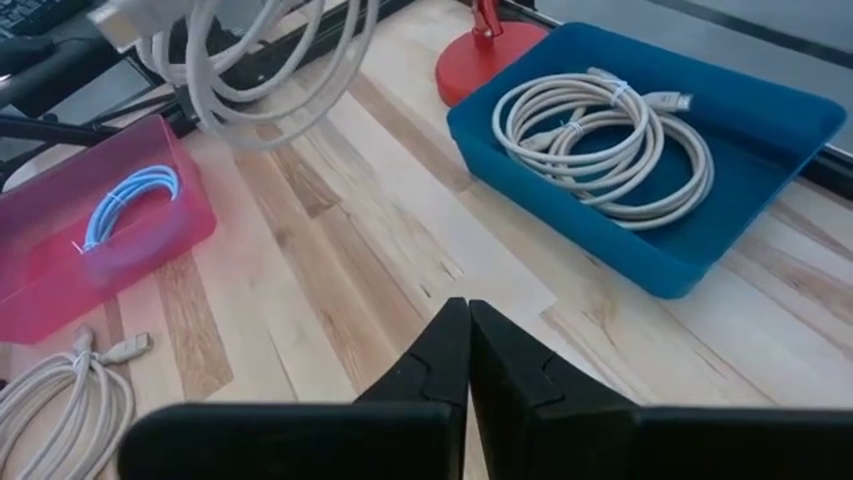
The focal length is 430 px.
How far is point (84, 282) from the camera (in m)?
0.445
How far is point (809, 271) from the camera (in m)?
0.317
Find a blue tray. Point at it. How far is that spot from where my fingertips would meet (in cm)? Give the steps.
Where the fingertips would meet: at (470, 315), depth ≈ 10.9 cm
Blue tray: at (765, 124), depth ≈ 35.7 cm
Ahead = object depth - fingertip depth = 35.7 - 10.9 = 24.8 cm
Right of the fingertips ≈ 27.1 cm
Down from the fingertips ≈ -11.7 cm
Distance = √(ahead² + right² + down²) = √(24.8² + 27.1² + (-11.7)²) = 38.6 cm
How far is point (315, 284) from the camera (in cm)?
41.8
